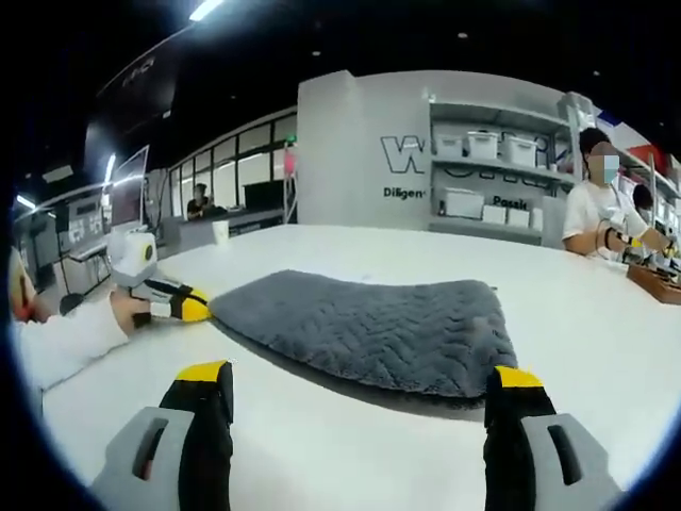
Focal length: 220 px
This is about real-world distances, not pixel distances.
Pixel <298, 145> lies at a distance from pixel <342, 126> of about 0.63 metres.
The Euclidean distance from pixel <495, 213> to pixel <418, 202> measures 0.92 metres.
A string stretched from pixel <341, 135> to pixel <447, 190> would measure 1.46 metres.
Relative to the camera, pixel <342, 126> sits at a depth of 2.40 metres.
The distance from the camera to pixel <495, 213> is 1.78 metres.
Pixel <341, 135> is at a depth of 2.44 metres.
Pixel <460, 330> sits 0.18 metres from the camera.
